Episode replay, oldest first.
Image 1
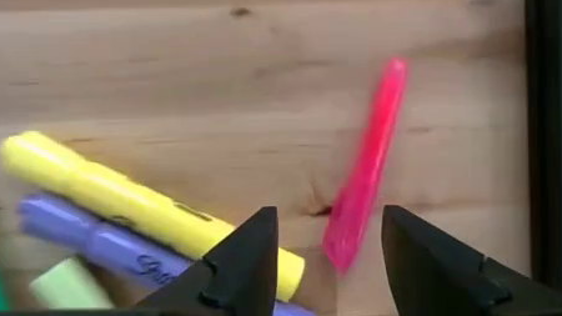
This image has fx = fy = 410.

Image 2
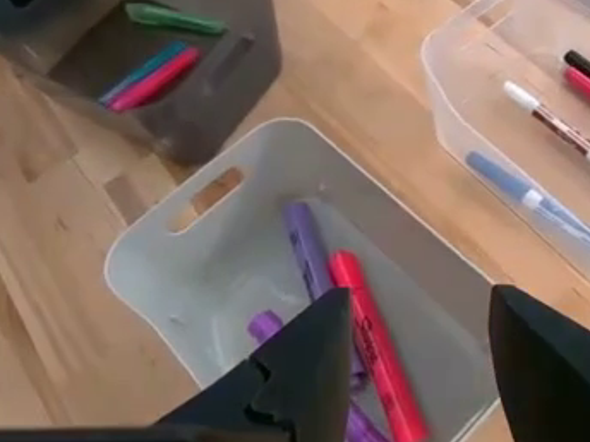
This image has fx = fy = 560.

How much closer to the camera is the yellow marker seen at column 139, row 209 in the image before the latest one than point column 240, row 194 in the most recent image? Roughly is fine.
20 centimetres
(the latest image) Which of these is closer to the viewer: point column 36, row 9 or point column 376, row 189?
Point column 376, row 189
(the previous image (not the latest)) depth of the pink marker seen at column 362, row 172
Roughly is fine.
17 centimetres
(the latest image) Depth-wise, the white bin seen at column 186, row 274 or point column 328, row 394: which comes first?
Point column 328, row 394
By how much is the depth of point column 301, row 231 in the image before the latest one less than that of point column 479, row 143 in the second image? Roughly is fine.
16 centimetres
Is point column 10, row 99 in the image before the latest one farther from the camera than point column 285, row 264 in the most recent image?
No
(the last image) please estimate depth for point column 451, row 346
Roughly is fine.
32 centimetres
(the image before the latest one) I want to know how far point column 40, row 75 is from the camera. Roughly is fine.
17 centimetres
